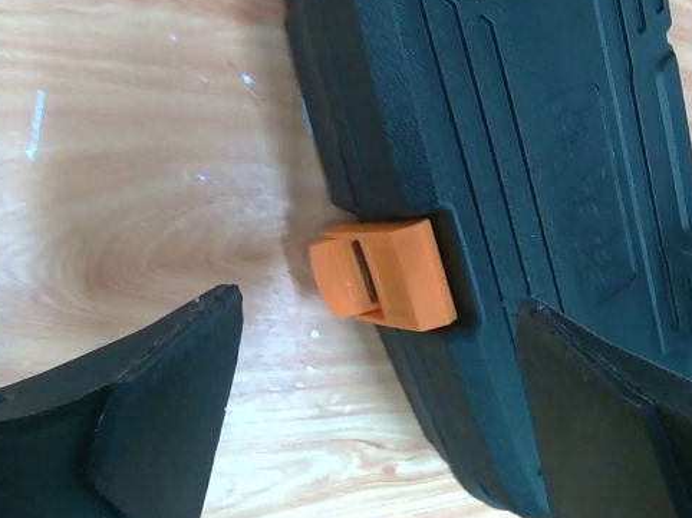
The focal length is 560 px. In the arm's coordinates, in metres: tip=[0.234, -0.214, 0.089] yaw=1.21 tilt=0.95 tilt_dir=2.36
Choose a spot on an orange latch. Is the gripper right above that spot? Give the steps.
Orange latch: pixel (378, 271)
Where the gripper would land: (277, 276)
Offset right in the image ~ 0.018 m
Offset up in the image ~ 0.005 m
Image right, in the arm's axes = (cos(yaw), sin(yaw)) = (cos(1.21), sin(1.21)) = (0.353, 0.936)
Image up, in the arm's axes = (-sin(yaw), cos(yaw)) = (-0.936, 0.353)
Move = offset right * image right + offset up * image up = 0.018 * (0.353, 0.936) + 0.005 * (-0.936, 0.353) = (0.002, 0.019) m
New position = tip + move = (0.234, -0.214) + (0.002, 0.019) = (0.236, -0.195) m
Distance to move = sqrt(0.002**2 + 0.019**2) = 0.019 m
Lined up (within 0.02 m)? 0.019 < 0.02, so yes
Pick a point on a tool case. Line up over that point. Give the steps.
Tool case: pixel (487, 60)
Where the gripper would land: (277, 276)
Offset right in the image ~ 0.043 m
Offset up in the image ~ 0.073 m
Image right, in the arm's axes = (cos(yaw), sin(yaw)) = (cos(1.21), sin(1.21)) = (0.353, 0.936)
Image up, in the arm's axes = (-sin(yaw), cos(yaw)) = (-0.936, 0.353)
Move = offset right * image right + offset up * image up = 0.043 * (0.353, 0.936) + 0.073 * (-0.936, 0.353) = (-0.053, 0.066) m
New position = tip + move = (0.234, -0.214) + (-0.053, 0.066) = (0.181, -0.148) m
Distance to move = sqrt((-0.053)**2 + 0.066**2) = 0.085 m
Lined up already (within 0.02 m)? 0.085 >= 0.02, so no
